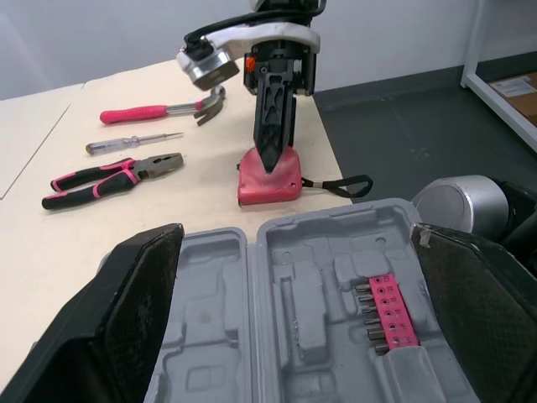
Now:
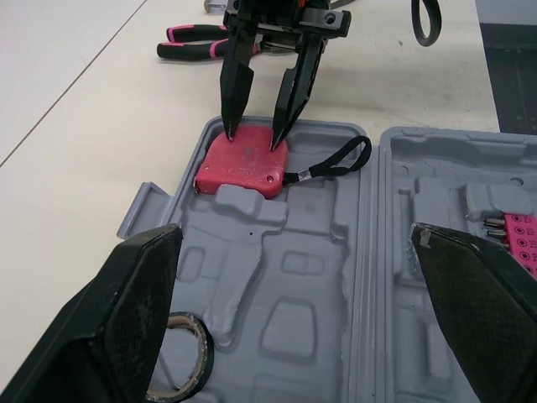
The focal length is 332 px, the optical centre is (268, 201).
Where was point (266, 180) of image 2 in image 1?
hidden
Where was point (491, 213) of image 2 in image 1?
[358, 281]
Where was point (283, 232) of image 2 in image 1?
[184, 350]
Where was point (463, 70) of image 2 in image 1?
[324, 151]
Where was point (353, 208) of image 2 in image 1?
[242, 308]
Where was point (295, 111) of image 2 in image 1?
hidden
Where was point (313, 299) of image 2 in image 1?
out of view
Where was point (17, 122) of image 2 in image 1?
out of view
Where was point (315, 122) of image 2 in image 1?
[200, 234]
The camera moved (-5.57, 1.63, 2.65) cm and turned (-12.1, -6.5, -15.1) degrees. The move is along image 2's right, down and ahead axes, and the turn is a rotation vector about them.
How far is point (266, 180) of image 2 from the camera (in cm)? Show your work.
In image 1: hidden, so can't triangulate
Estimated depth ~ 21.5 cm
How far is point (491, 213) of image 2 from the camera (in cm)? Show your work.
In image 1: (358, 281)
Lens distortion: small
Without the rotation = (358, 281) rotated by (12.1, 6.5, 15.1) degrees = (380, 237)
Shift in x = 380 - 491 = -111 px
Pixels from centre = 380 - 268 = 112 px
Depth = (focal length * move right - pixels from centre * move ahead) / shift = (332 * (-5.57) - 112 * 2.65) / (-111) = (-1849.24 - 296.8) / (-111) = -2146.04 / (-111) = 19.3 cm
